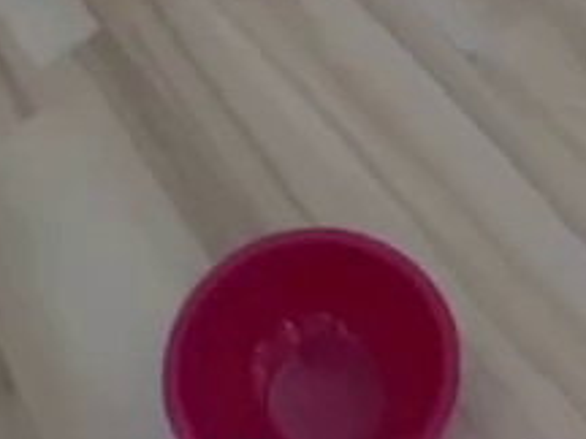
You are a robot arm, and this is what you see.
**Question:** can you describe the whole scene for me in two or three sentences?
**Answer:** a round, deep pinkish-red bowl or cup sits near the bottom of the view, partly cut off by the edge. it rests on a pale surface with a wood-grain pattern in beige and grey-brown streaks. the picture is a bit dim and blurry, and the rest of the surface looks clear.

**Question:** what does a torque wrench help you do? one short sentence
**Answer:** it lets you tighten a bolt or nut to a specific torque.

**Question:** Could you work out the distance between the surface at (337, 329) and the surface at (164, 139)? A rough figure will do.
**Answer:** 15 cm

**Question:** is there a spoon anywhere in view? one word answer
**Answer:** no

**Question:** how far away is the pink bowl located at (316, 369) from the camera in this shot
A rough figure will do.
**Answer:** 38 cm

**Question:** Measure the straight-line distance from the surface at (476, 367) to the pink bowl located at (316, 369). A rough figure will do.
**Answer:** 7 cm

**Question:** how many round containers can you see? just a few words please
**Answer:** just one

